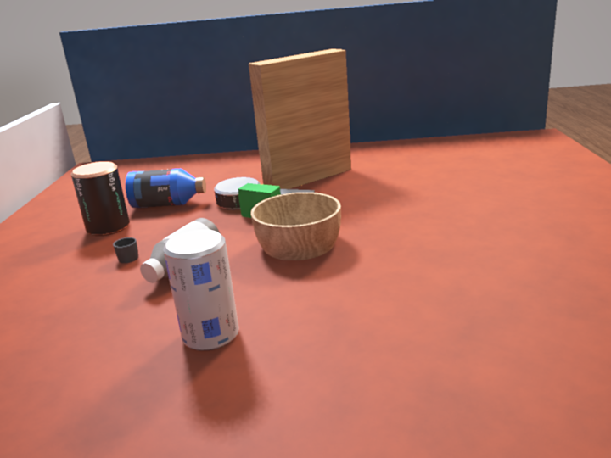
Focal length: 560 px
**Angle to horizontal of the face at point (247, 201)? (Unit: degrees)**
90

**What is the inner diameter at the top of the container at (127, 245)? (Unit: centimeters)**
3.1

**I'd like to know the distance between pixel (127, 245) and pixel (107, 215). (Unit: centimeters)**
12.6

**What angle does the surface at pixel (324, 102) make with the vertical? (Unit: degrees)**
0

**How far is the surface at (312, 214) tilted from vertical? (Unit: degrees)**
12

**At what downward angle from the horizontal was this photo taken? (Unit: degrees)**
24

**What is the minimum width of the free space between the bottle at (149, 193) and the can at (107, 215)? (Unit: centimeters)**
2.8

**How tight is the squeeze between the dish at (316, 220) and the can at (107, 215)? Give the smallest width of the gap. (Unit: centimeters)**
25.2

